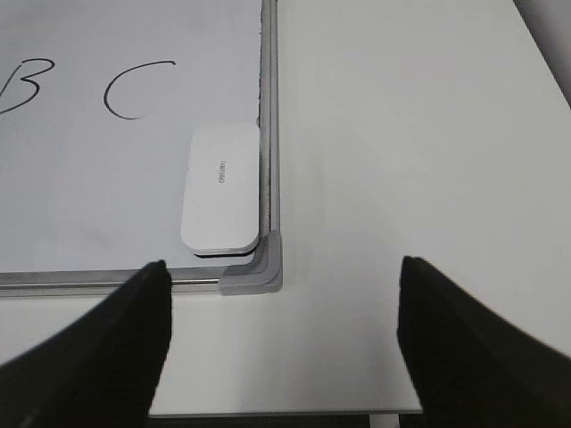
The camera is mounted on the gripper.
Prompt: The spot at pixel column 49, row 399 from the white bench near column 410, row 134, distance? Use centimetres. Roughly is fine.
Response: 40

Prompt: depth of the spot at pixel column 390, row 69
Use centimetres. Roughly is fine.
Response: 48

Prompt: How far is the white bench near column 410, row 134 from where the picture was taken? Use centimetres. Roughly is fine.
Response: 42

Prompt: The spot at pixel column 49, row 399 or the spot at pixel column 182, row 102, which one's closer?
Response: spot at pixel column 49, row 399

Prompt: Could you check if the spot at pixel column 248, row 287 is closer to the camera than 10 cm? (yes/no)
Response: no

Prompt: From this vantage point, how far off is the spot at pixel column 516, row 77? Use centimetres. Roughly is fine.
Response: 46

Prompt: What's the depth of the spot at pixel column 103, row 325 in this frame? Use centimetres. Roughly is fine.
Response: 9

